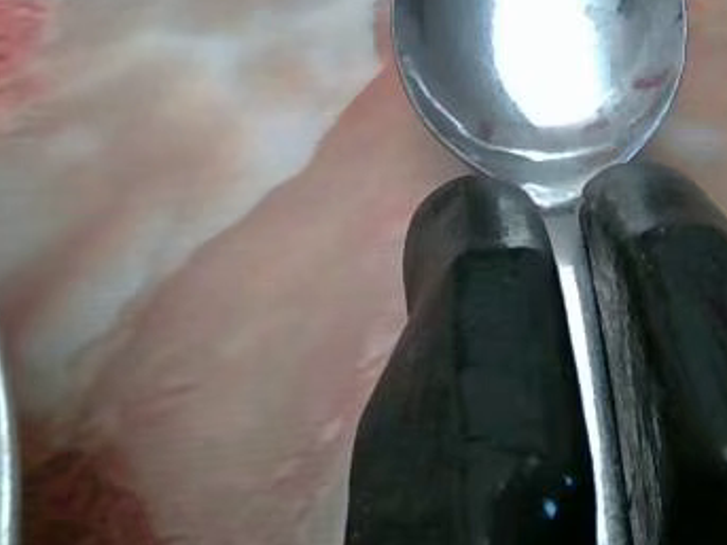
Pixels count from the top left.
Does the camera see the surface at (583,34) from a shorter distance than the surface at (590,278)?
No.
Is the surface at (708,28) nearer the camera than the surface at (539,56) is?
No.
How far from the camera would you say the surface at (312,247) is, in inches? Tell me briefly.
The surface at (312,247) sits 5.2 inches from the camera.
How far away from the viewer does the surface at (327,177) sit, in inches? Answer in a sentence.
Relative to the camera, the surface at (327,177) sits at a depth of 5.5 inches.
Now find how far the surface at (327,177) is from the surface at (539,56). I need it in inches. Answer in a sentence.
A straight line from the surface at (539,56) to the surface at (327,177) would be 1.5 inches long.
